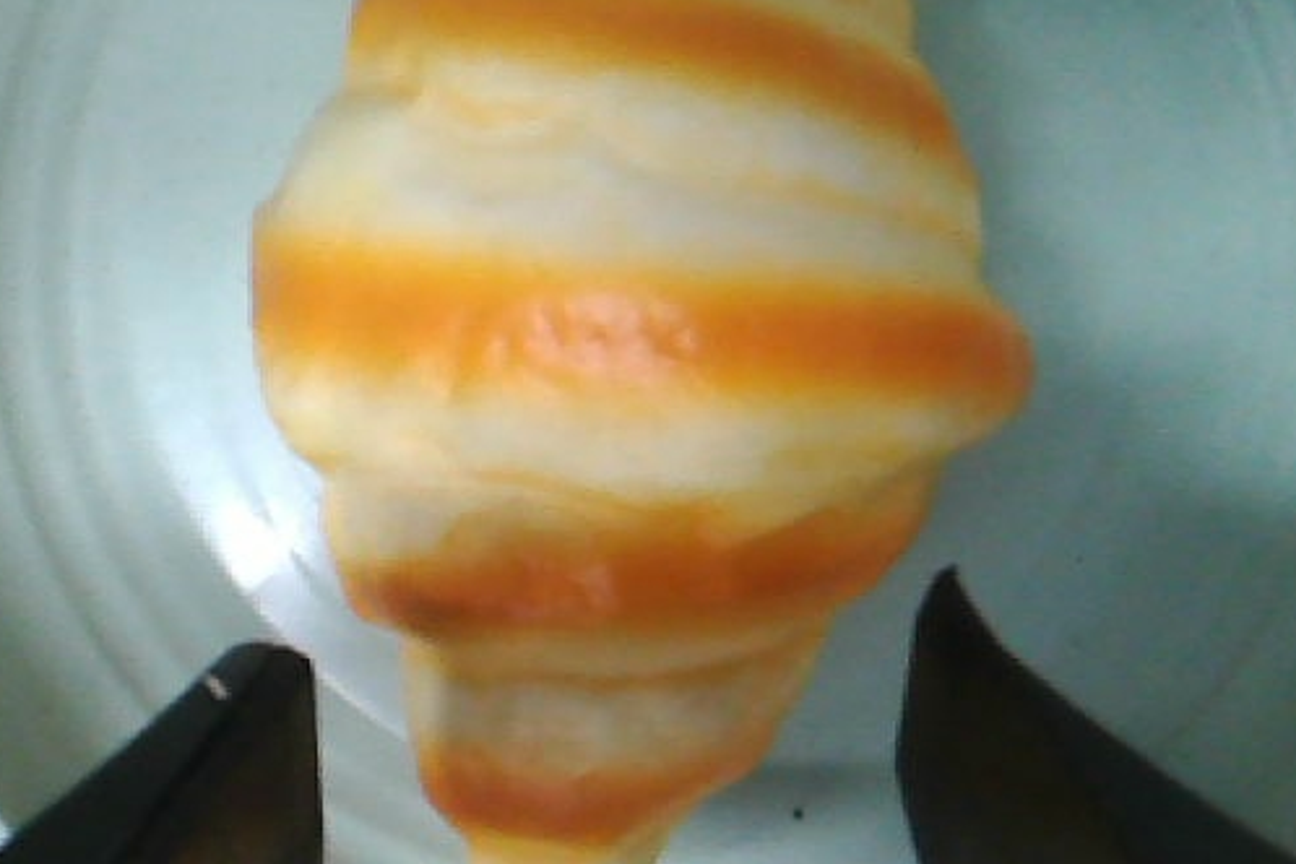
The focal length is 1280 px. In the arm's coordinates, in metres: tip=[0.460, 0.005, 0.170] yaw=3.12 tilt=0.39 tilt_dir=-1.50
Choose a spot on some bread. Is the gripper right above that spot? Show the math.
Bread: pixel (633, 337)
Going straight down, the gripper lands at: (613, 700)
Error right in the picture ≈ 0.003 m
Error up in the picture ≈ 0.035 m
Picture right, in the arm's axes = (cos(yaw), sin(yaw)) = (cos(3.12), sin(3.12)) = (-1.000, 0.022)
Picture up, in the arm's axes = (-sin(yaw), cos(yaw)) = (-0.022, -1.000)
Move = error right × picture right + error up × picture up = 0.003 × (-1.000, 0.022) + 0.035 × (-0.022, -1.000) = (-0.004, -0.035) m
New position = tip + move = (0.460, 0.005) + (-0.004, -0.035) = (0.456, -0.030) m
Distance to move = √((-0.004)² + (-0.035)²) = 0.035 m
Lined up (within 0.02 m)? 0.035 ≥ 0.02, so no
